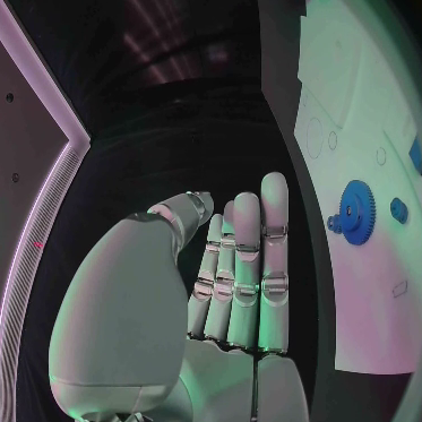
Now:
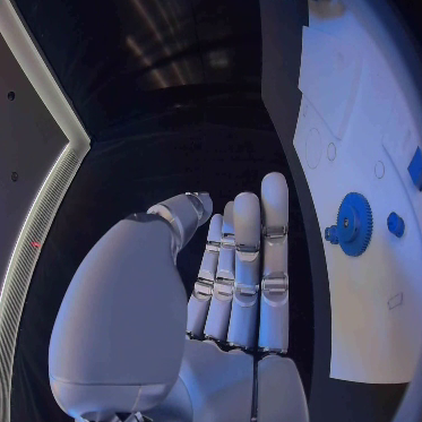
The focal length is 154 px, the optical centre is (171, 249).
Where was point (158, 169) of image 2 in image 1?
[159, 165]
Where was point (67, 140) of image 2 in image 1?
[67, 140]
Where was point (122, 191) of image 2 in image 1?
[123, 189]
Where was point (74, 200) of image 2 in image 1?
[75, 200]
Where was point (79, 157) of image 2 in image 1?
[79, 156]
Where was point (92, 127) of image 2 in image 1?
[91, 125]
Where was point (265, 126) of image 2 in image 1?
[265, 118]
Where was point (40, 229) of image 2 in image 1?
[41, 229]
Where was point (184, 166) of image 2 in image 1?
[185, 161]
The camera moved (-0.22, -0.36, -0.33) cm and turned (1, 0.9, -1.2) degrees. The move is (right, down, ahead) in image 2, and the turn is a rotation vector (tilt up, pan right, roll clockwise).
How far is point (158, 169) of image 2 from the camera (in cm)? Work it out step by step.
Match in image 1: (159, 165)
Lens distortion: too large to triangulate
Depth ~ 98.0 cm
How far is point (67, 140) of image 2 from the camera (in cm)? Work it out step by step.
Match in image 1: (67, 140)
Lens distortion: too large to triangulate
Depth ~ 136.7 cm
